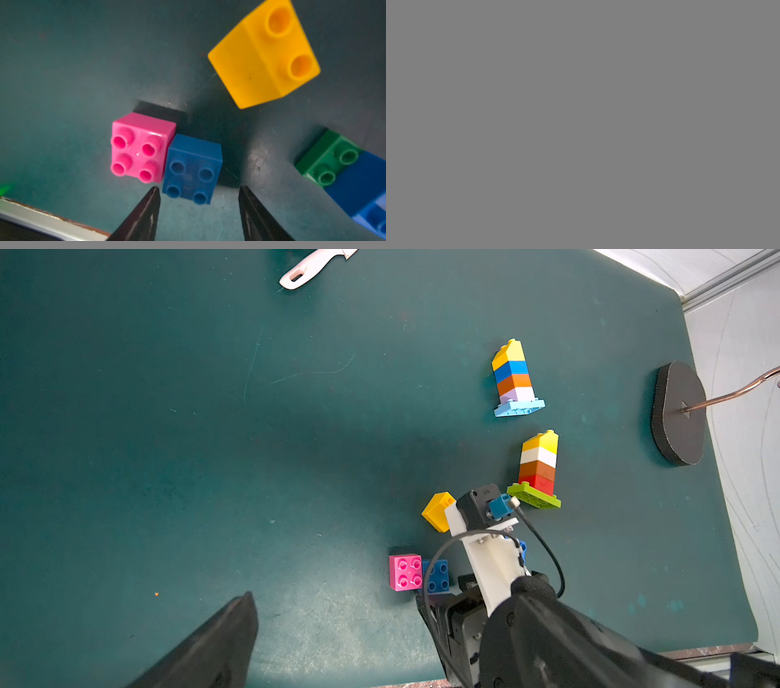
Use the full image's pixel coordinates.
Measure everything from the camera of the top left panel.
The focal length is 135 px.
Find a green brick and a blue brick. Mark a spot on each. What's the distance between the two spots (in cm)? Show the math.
Green brick: pixel (330, 164), depth ≈ 8.2 cm
Blue brick: pixel (192, 169), depth ≈ 7.7 cm
Offset across the image ≈ 8.4 cm
Depth offset = 8.2 - 7.7 = 0.5 cm
Total distance = √(offset across the image² + depth offset²) = √(8.4² + 0.5²) = 8.4 cm
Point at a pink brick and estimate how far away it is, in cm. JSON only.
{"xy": [142, 148], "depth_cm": 7.5}
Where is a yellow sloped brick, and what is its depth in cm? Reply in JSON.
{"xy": [263, 56], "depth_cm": 5.3}
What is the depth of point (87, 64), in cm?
8.9
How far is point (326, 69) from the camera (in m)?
0.078
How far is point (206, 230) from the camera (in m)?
0.120
